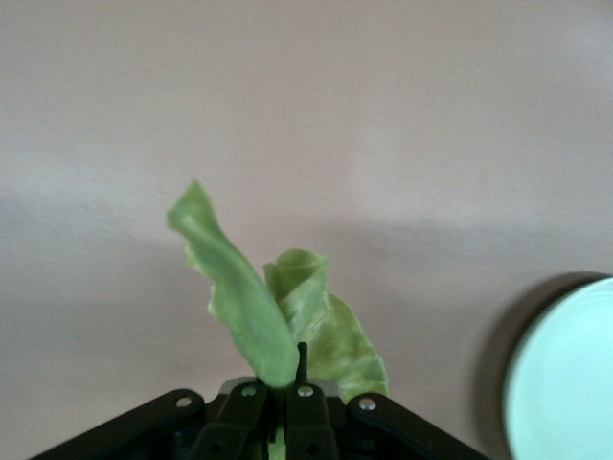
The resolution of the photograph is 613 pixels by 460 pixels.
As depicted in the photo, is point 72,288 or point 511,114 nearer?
point 72,288

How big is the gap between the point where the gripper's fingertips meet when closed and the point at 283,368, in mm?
47

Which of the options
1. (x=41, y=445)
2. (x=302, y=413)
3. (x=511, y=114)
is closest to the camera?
(x=302, y=413)

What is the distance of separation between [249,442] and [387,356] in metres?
0.21

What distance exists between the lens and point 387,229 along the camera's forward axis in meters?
0.28

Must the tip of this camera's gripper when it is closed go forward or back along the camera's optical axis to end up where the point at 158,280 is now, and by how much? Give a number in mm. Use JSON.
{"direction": "forward", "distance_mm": 92}

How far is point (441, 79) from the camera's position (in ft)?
0.92

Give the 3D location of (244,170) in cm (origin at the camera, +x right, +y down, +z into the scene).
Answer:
(-4.6, -4.5, 26.2)

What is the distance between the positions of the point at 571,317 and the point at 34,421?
0.40 metres

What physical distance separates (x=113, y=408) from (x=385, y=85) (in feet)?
0.98

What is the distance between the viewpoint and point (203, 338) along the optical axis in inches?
10.28

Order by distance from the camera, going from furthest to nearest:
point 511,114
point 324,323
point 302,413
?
point 511,114
point 324,323
point 302,413

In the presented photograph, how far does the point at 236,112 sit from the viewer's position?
0.26 meters

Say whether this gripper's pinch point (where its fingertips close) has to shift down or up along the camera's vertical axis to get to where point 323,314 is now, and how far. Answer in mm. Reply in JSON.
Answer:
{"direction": "up", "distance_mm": 30}

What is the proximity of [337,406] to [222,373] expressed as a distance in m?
0.17

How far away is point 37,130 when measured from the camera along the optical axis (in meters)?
0.24

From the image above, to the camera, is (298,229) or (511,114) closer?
(298,229)

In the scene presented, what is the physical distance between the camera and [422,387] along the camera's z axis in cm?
28.5

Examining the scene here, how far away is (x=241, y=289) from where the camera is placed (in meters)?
0.12

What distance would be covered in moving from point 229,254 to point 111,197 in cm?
17.6

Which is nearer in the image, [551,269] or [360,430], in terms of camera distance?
[360,430]

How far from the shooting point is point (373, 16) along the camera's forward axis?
0.890ft

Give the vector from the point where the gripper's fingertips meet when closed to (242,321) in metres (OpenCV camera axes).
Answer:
(-0.012, -0.033, -0.042)

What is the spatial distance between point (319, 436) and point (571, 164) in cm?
31.3

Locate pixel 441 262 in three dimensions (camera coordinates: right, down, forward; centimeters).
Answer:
(10.1, 2.1, 28.4)

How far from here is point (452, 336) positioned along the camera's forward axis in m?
0.29

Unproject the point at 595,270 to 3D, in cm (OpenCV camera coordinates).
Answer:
(23.5, 3.0, 30.3)
